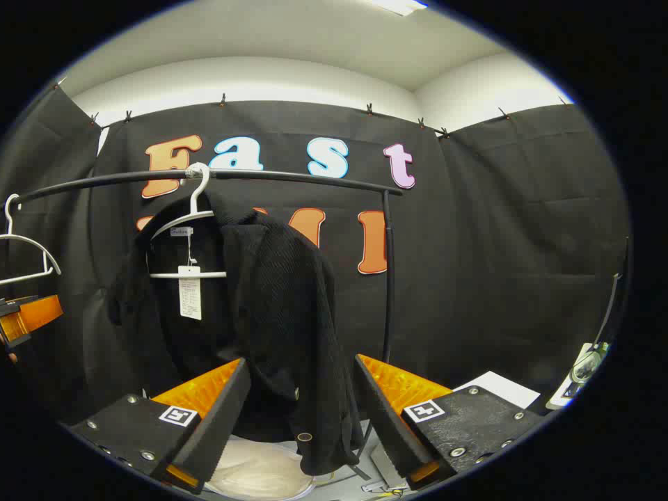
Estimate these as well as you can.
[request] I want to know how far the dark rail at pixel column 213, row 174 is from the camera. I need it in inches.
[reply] 11.4 inches
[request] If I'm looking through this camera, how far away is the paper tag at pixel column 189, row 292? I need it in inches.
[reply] 11.3 inches
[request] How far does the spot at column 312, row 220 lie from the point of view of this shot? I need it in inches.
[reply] 36.9 inches
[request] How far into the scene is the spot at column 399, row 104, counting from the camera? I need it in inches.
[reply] 52.5 inches
